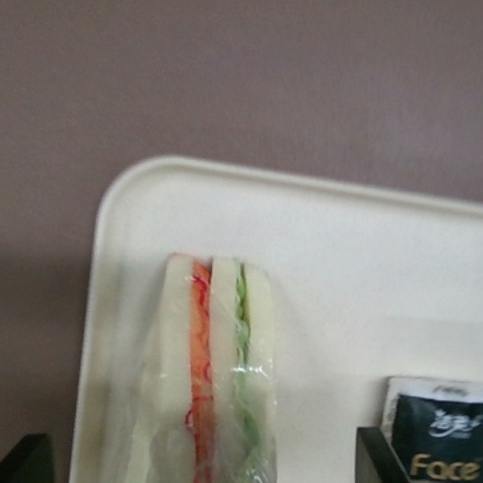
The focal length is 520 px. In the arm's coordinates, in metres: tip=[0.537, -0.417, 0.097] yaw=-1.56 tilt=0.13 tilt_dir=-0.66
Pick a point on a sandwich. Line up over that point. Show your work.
Sandwich: at (212, 408)
Spot straight below the gripper: (240, 389)
Offset right in the image ≈ -0.011 m
Offset up in the image ≈ -0.006 m
Image right, in the arm's axes = (cos(yaw), sin(yaw)) = (cos(-1.56), sin(-1.56)) = (0.011, -1.000)
Image up, in the arm's axes = (-sin(yaw), cos(yaw)) = (1.000, 0.011)
Move = offset right × image right + offset up × image up = -0.011 × (0.011, -1.000) + (-0.006) × (1.000, 0.011) = (-0.006, 0.011) m
Goal = tip + move = (0.537, -0.417) + (-0.006, 0.011) = (0.531, -0.406) m
Distance to move = √((-0.006)² + 0.011²) = 0.013 m
Lined up to begin with (within 0.02 m)? 0.013 < 0.02, so yes
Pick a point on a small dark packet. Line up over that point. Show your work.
Small dark packet: at (448, 446)
Spot straight below the gripper: (240, 389)
Offset right in the image ≈ 0.099 m
Offset up in the image ≈ -0.039 m
Image right, in the arm's axes = (cos(yaw), sin(yaw)) = (cos(-1.56), sin(-1.56)) = (0.011, -1.000)
Image up, in the arm's axes = (-sin(yaw), cos(yaw)) = (1.000, 0.011)
Move = offset right × image right + offset up × image up = 0.099 × (0.011, -1.000) + (-0.039) × (1.000, 0.011) = (-0.038, -0.099) m
Goal = tip + move = (0.537, -0.417) + (-0.038, -0.099) = (0.499, -0.516) m
Distance to move = √((-0.038)² + (-0.099)²) = 0.106 m
Lined up to begin with (within 0.02 m)? 0.106 ≥ 0.02, so no
